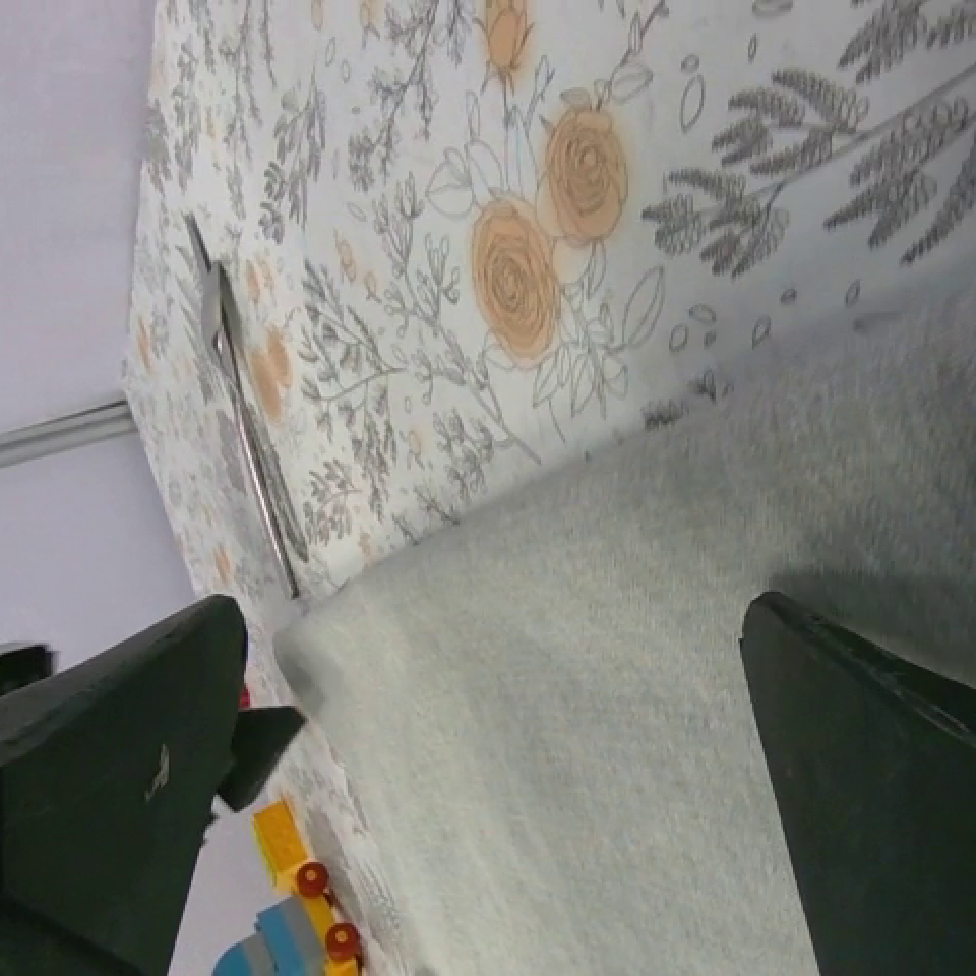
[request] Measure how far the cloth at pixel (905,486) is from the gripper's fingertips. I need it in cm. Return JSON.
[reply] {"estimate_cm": 6.8}
